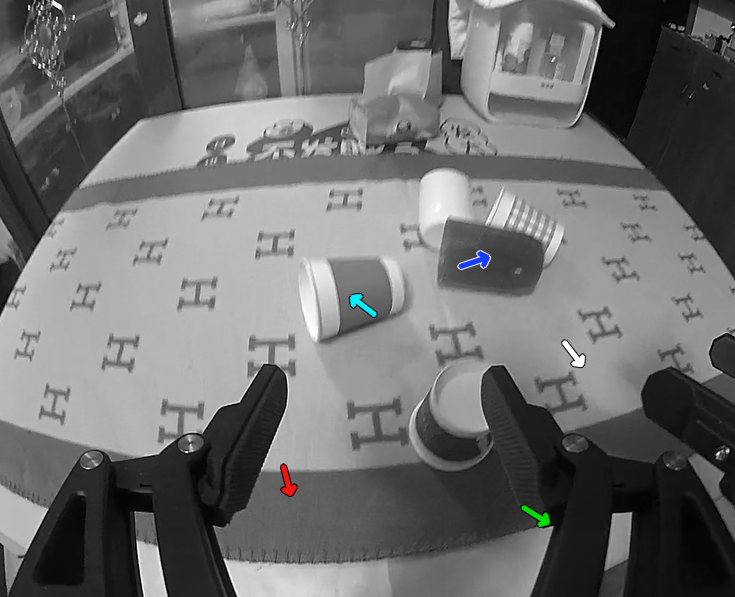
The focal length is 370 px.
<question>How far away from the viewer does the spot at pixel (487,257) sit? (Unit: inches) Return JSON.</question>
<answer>{"estimate_in": 13.6}</answer>
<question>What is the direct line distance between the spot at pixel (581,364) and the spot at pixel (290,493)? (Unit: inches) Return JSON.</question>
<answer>{"estimate_in": 11.9}</answer>
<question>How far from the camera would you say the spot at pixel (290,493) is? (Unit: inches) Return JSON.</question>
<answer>{"estimate_in": 10.3}</answer>
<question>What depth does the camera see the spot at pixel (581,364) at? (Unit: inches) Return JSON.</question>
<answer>{"estimate_in": 12.9}</answer>
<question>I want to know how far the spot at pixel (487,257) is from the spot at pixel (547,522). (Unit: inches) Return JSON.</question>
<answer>{"estimate_in": 12.1}</answer>
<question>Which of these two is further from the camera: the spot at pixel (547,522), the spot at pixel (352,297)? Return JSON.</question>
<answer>{"estimate": "spot at pixel (352,297)"}</answer>
